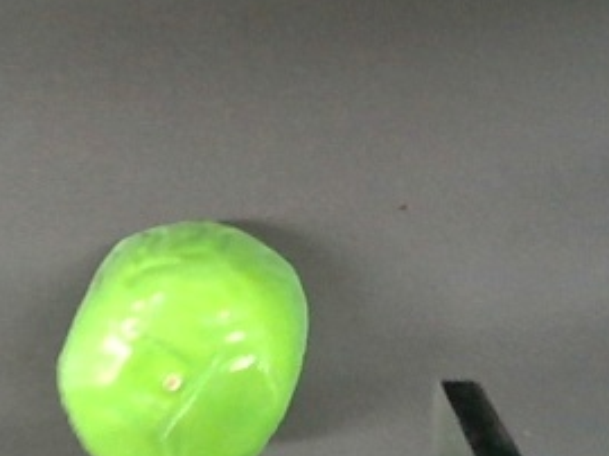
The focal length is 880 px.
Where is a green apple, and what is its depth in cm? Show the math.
Pixel: (183, 351)
Endpoints: (79, 306), (289, 406)
Apparent span = √((289 - 79)² + (406 - 306)²) = 233 px
Actual span ≈ 6.2 cm
Depth = focal length × actual span / apparent span = 880 × 6.2 / 233 = 23.4 cm
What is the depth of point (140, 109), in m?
0.290
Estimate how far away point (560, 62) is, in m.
0.285
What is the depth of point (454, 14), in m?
0.287
